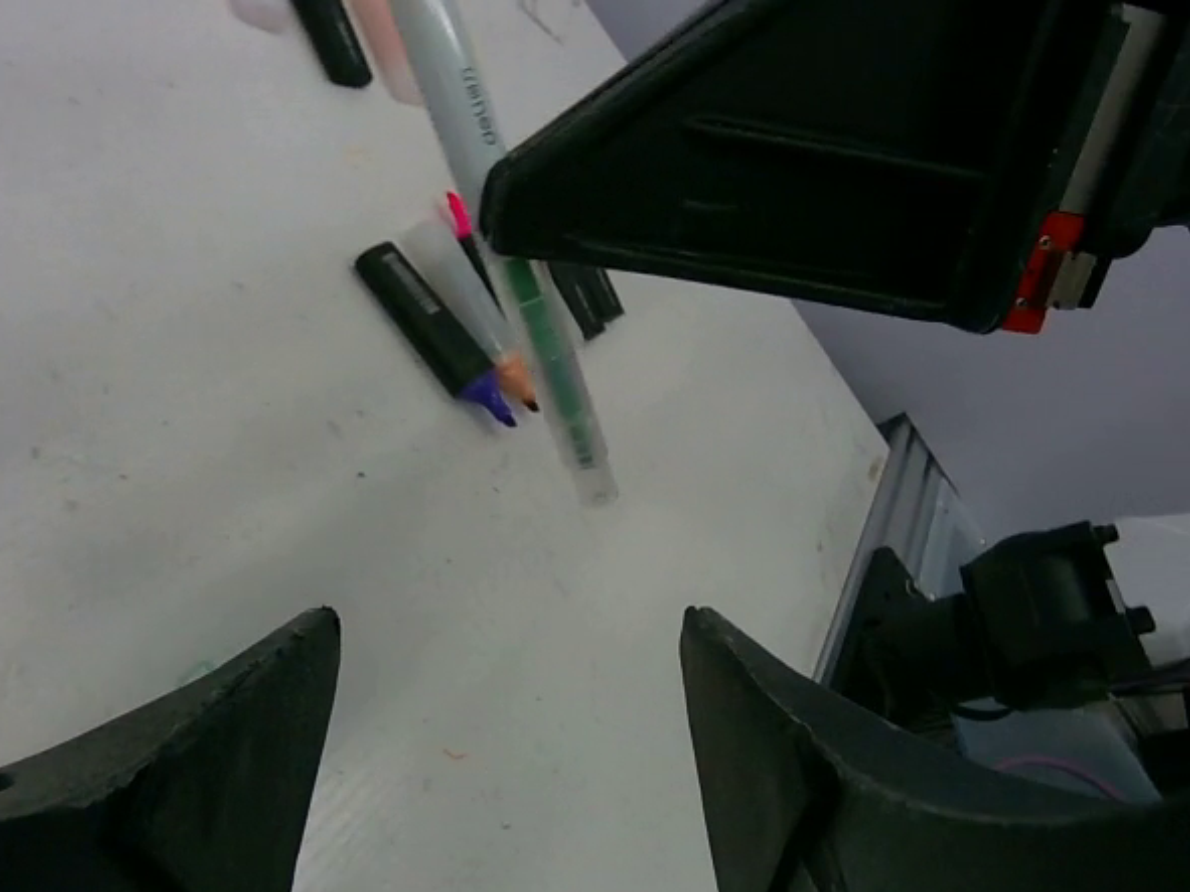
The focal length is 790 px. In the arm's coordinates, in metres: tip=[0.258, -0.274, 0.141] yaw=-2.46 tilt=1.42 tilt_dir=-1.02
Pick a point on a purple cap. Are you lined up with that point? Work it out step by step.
Purple cap: pixel (482, 391)
Where the gripper would land if lowered vertically: (257, 745)
Gap right in the image ≈ 0.068 m
Gap up in the image ≈ 0.162 m
Image right, in the arm's axes = (cos(yaw), sin(yaw)) = (cos(-2.46), sin(-2.46)) = (-0.777, -0.630)
Image up, in the arm's axes = (-sin(yaw), cos(yaw)) = (0.630, -0.777)
Move = gap right × image right + gap up × image up = 0.068 × (-0.777, -0.630) + 0.162 × (0.630, -0.777) = (0.049, -0.169) m
Target = tip + move = (0.258, -0.274) + (0.049, -0.169) = (0.307, -0.443) m
Distance to move = √(0.049² + (-0.169)²) = 0.176 m
Lined up (within 0.02 m)? 0.176 ≥ 0.02, so no
